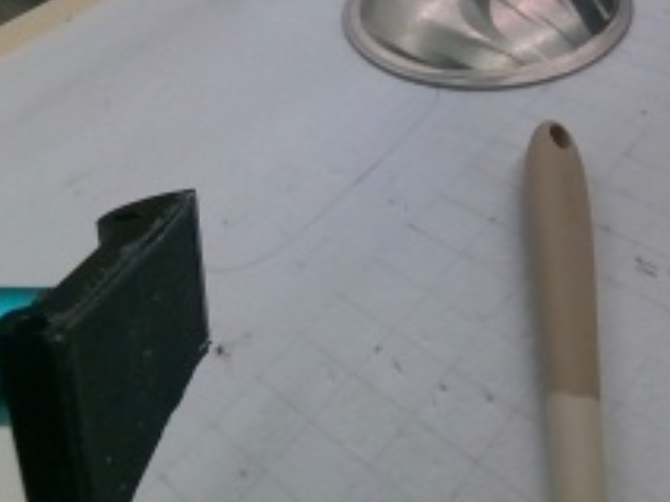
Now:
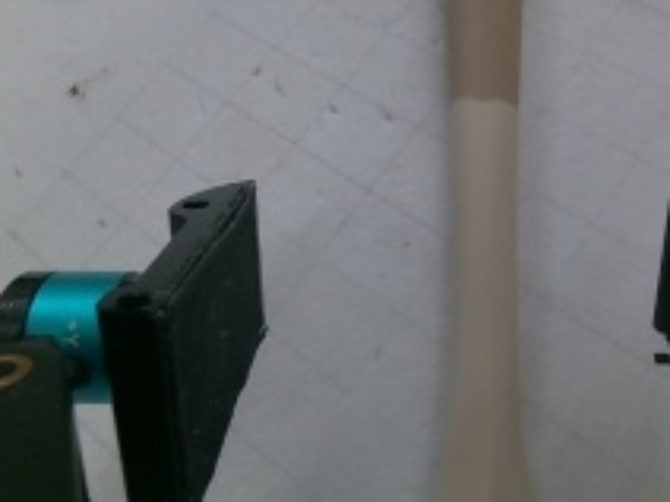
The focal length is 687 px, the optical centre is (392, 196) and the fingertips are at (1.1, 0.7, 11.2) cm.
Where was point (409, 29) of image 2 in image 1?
[503, 324]
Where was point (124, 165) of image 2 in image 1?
[263, 422]
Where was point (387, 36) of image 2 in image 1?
[485, 328]
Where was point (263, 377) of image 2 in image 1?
out of view
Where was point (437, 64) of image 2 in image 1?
[529, 356]
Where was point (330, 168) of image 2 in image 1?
[442, 440]
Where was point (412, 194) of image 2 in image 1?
[514, 469]
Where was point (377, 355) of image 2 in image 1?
out of view
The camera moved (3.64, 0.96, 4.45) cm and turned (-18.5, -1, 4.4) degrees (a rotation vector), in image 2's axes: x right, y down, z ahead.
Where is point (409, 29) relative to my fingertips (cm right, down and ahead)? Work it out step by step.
Same point in image 1: (503, 324)
Lens distortion: small
With the camera's turn undone = (503, 324) rotated by (18.5, 1, -4.4) degrees = (516, 91)
Parallax in x = 516 - 409 = 107 px
Pixels from centre = 516 - 392 = 124 px
Depth = (focal length × move right - pixels from centre × move ahead) / parallax = (687 × 3.64 - 124 × 4.45) / 107 = (2500.68 - 551.8) / 107 = 1948.88 / 107 = 18.2 cm
Right of the camera = (x - centre x) × depth / focal length = (409 - 392) × 18.2 / 687 = 0.5 cm
Down from the camera = (y - centre y) × depth / focal length = (29 - 196) × 18.2 / 687 = -4.4 cm
Offset = (right, down, depth) - fingertips = (0.5, -4.4, 18.2) - (1.1, 0.7, 11.2) = (-0.6, -5.1, 7.0) cm
Between the fingers? no
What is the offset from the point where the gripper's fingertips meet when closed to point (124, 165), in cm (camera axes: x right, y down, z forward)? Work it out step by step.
Same point in image 1: (263, 422)
Lens distortion: small
With the camera's turn undone = (263, 422) rotated by (18.5, 1, -4.4) degrees = (290, 201)
Parallax in x = 290 - 124 = 166 px
Pixels from centre = 290 - 392 = -102 px
Depth = (focal length × move right - pixels from centre × move ahead) / parallax = (687 × 3.64 - (-102) × 4.45) / 166 = (2500.68 - (-453.9)) / 166 = 2954.58 / 166 = 17.8 cm
Right of the camera = (x - centre x) × depth / focal length = (124 - 392) × 17.8 / 687 = -6.9 cm
Down from the camera = (y - centre y) × depth / focal length = (165 - 196) × 17.8 / 687 = -0.8 cm
Offset = (right, down, depth) - fingertips = (-6.9, -0.8, 17.8) - (1.1, 0.7, 11.2) = (-8.0, -1.5, 6.6) cm
Between the fingers? no
